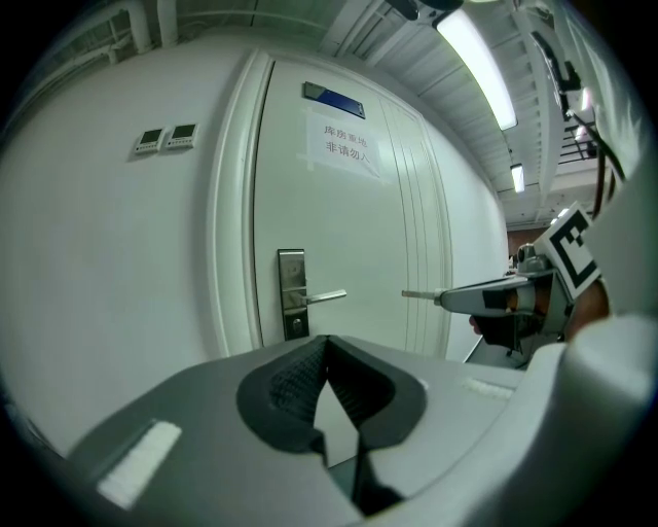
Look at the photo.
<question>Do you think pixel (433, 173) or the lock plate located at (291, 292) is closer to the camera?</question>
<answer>The lock plate located at (291, 292).</answer>
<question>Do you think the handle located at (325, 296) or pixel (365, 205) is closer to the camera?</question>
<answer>The handle located at (325, 296).</answer>
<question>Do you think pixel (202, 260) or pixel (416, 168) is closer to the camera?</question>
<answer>Pixel (202, 260).</answer>
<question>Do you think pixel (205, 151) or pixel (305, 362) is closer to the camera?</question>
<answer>Pixel (305, 362).</answer>
